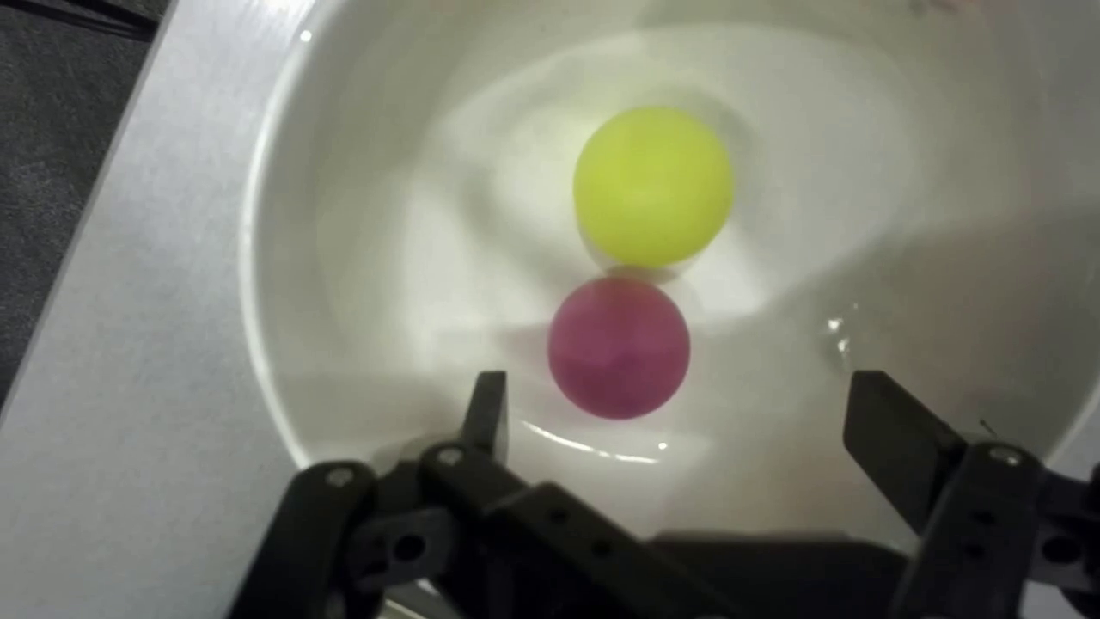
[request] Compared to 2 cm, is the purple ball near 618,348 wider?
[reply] Yes.
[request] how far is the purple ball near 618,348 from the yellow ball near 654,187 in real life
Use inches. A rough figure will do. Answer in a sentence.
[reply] A string stretched from the yellow ball near 654,187 to the purple ball near 618,348 would measure 2 in.
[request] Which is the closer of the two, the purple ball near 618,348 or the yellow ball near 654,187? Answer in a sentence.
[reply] In the comparison between the purple ball near 618,348 and the yellow ball near 654,187, the closer to the camera is the yellow ball.
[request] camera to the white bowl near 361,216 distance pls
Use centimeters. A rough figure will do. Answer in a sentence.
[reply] The range from the camera to the white bowl near 361,216 is 15 cm.
